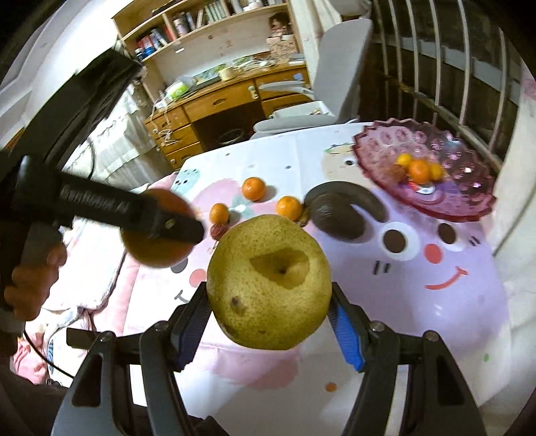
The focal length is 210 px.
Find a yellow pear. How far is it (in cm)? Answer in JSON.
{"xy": [269, 282], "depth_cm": 8.9}
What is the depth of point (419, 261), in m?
0.23
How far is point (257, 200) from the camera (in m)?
0.38
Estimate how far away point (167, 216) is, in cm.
12.1
